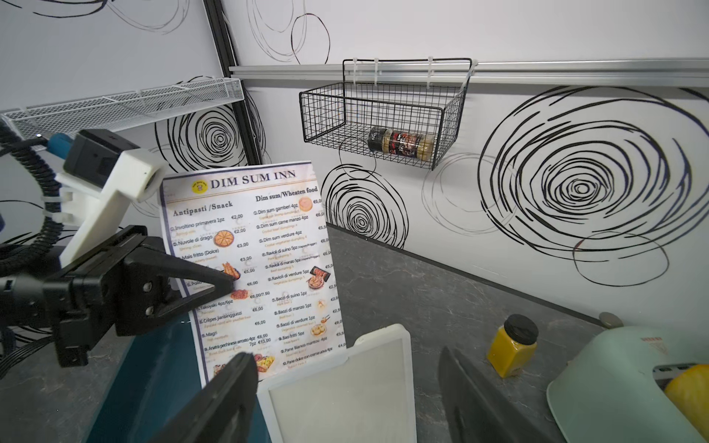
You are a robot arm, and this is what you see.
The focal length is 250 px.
I'd like to know which is nearer the camera: the point at (67, 415) or the sheet seen at (253, 261).
The sheet seen at (253, 261).

Distance of the point at (349, 170) from the lens?
About 28.7 inches.

The point at (564, 100) or the point at (333, 368), farther from camera?
The point at (564, 100).

From where the camera stands, is the point at (272, 54) or the point at (639, 356) closer?
The point at (639, 356).

